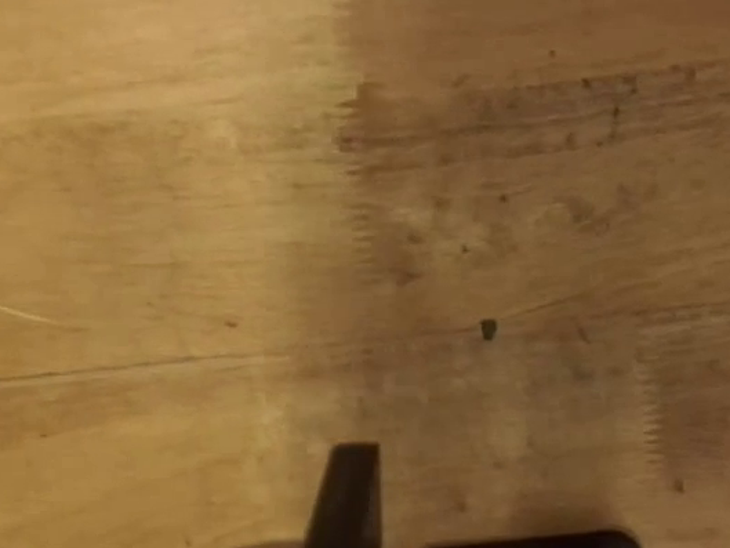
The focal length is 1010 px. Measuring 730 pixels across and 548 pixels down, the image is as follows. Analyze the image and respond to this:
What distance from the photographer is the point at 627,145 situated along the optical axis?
11.29 inches

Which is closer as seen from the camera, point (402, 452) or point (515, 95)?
point (515, 95)

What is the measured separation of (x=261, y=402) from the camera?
0.309 meters

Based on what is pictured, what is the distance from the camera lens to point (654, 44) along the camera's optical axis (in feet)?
0.923

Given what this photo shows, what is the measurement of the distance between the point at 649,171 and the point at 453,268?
0.063 metres

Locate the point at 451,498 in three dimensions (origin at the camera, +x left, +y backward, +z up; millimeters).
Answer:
(-27, -309, -70)

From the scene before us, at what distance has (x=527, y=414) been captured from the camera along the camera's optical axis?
30.3cm

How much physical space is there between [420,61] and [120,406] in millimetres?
136

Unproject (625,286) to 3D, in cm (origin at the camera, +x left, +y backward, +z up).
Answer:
(-7.7, -29.4, -0.4)

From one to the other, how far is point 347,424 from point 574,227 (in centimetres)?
9.1

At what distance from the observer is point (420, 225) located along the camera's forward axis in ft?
0.969

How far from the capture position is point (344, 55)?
0.949 ft

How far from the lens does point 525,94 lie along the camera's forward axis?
0.287m

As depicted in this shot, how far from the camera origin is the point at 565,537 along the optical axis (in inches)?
12.06

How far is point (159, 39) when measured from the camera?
293 mm

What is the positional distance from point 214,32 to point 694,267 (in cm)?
15.2

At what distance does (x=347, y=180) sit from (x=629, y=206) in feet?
0.269

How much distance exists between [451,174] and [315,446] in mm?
92

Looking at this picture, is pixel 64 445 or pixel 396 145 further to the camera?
pixel 64 445

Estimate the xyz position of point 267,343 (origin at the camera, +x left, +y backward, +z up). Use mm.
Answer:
(29, -305, -21)
